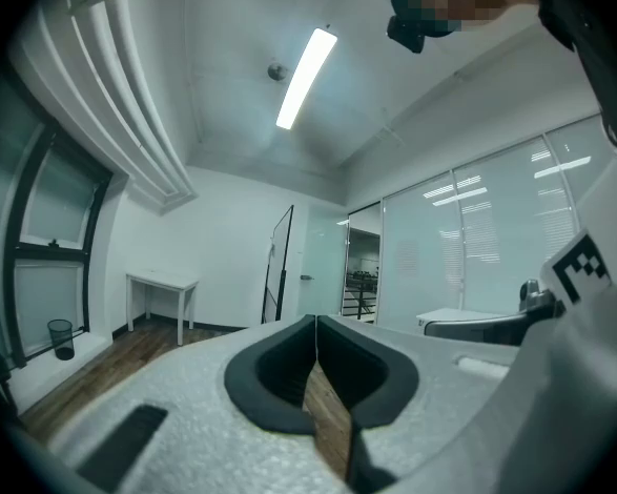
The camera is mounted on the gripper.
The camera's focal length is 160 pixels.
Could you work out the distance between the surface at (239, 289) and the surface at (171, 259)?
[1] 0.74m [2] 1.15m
2
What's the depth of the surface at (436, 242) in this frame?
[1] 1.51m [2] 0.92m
1
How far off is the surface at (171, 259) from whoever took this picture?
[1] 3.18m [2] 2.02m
2
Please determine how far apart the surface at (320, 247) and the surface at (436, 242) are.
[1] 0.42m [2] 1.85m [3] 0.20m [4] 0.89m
2
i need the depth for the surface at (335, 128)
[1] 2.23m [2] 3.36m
1
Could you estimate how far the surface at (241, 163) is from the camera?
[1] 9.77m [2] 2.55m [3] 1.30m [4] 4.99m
2
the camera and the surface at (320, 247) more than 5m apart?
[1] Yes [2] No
2
